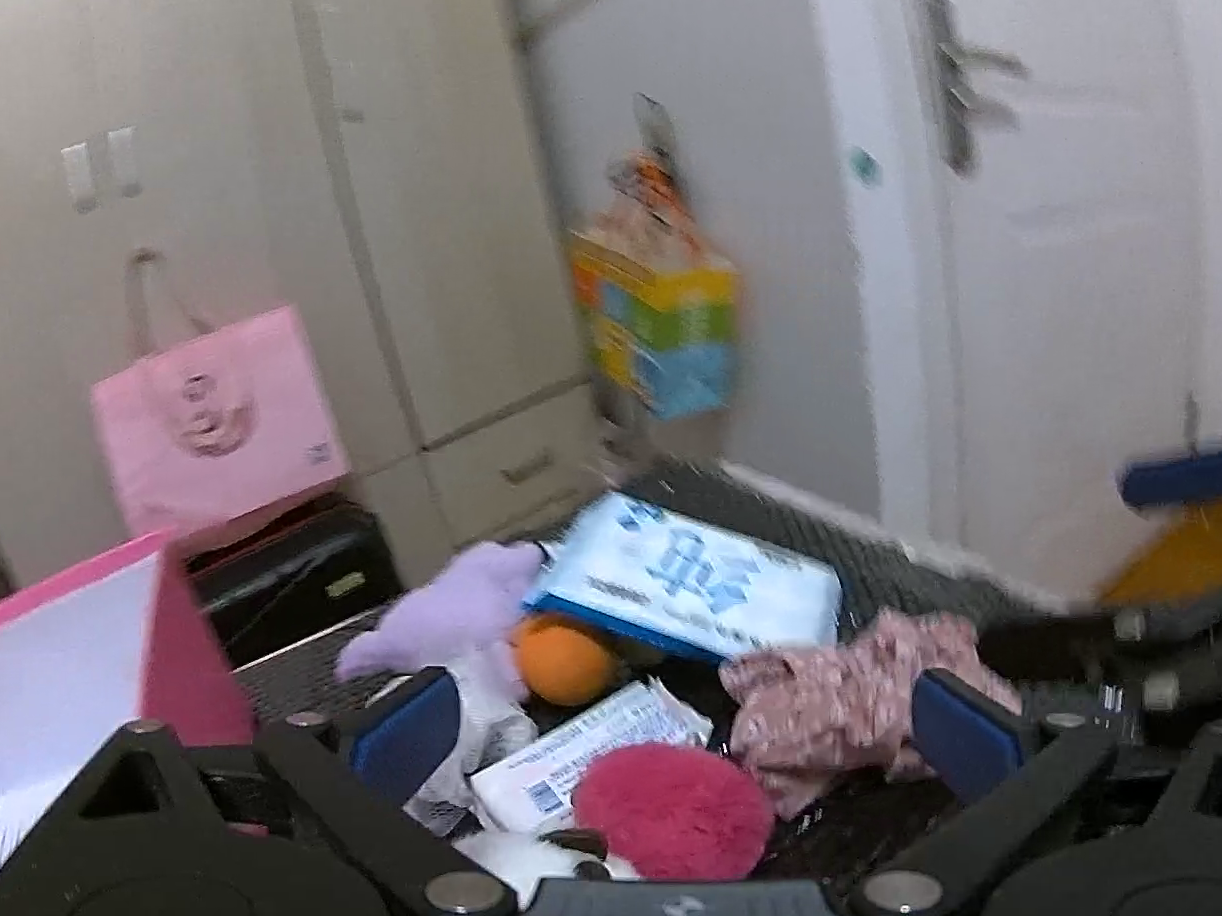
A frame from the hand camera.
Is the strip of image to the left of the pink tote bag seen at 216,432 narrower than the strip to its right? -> yes
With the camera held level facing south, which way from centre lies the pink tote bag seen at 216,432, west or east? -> east
